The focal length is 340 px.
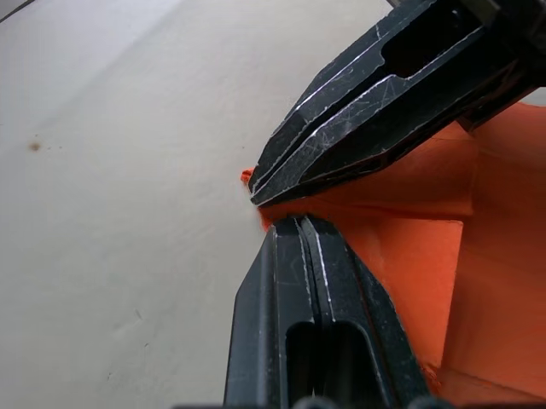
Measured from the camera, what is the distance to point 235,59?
0.129m

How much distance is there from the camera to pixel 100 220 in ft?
0.325

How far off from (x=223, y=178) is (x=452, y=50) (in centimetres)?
7.0

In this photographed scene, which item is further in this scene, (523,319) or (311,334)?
(523,319)

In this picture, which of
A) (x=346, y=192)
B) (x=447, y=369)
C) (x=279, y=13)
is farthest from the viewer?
(x=279, y=13)

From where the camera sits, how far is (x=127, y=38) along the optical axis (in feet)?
0.434

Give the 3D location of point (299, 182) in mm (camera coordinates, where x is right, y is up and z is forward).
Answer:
(7, 5, 87)

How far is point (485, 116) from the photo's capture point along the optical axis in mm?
91

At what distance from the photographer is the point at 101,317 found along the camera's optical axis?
87 mm

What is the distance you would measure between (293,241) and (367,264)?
0.031 m

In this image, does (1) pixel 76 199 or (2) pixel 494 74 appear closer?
(2) pixel 494 74

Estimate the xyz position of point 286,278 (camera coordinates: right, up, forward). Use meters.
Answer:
(0.002, -0.014, 0.064)

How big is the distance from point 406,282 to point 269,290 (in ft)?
0.140

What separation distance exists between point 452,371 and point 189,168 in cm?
9.2

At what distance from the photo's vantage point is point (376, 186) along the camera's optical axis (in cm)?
10.3

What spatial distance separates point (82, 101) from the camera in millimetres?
118

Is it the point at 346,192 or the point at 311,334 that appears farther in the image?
the point at 346,192

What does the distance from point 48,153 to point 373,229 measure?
0.349ft

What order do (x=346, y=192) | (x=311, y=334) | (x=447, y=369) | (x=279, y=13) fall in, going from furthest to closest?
(x=279, y=13) > (x=346, y=192) > (x=447, y=369) > (x=311, y=334)

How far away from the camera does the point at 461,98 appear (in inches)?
2.94

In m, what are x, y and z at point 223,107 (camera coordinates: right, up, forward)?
(-0.018, 0.034, 0.120)

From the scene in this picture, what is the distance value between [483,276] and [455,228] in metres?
0.016

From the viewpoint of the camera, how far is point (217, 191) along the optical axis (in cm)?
10.6
